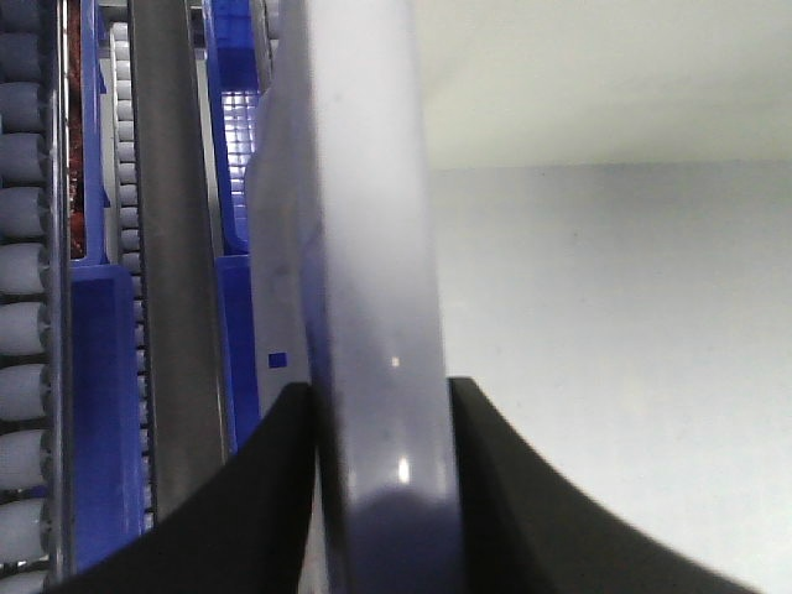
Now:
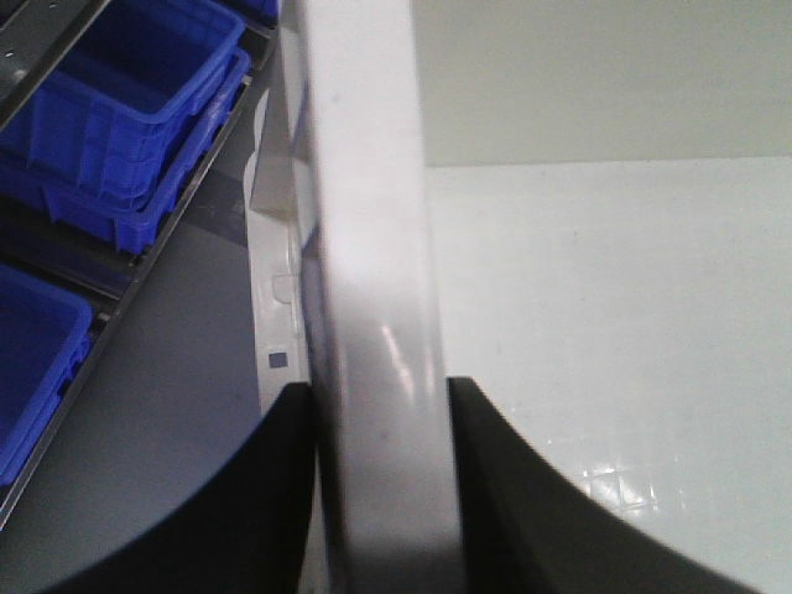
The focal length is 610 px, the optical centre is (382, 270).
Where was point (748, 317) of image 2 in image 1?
[754, 322]
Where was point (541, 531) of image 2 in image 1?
on the gripper
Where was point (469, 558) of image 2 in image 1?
on the gripper
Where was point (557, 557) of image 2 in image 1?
on the gripper
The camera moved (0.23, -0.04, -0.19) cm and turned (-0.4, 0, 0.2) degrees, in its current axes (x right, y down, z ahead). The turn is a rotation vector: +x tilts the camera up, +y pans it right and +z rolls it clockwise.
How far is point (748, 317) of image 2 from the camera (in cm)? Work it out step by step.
Same point in image 1: (754, 322)
Lens distortion: small
Without the rotation = (754, 322) rotated by (0.4, 0, -0.2) degrees = (754, 316)
Parallax in x = 754 - 748 = 6 px, too small to triangulate
Depth by eye ≈ 34.1 cm
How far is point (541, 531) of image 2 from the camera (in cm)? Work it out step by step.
Same point in image 1: it moves with the camera, so can't triangulate
Depth by eye ≈ 7.0 cm
